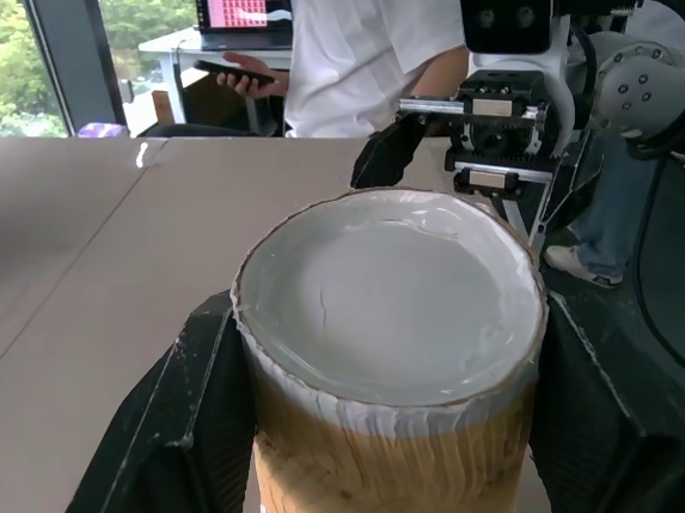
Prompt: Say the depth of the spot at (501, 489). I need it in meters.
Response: 0.080 m

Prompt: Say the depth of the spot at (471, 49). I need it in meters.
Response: 0.231 m

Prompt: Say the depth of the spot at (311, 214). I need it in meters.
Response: 0.096 m

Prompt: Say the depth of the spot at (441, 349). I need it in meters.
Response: 0.074 m

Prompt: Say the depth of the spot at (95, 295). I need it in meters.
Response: 0.353 m

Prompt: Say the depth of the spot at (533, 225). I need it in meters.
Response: 0.238 m

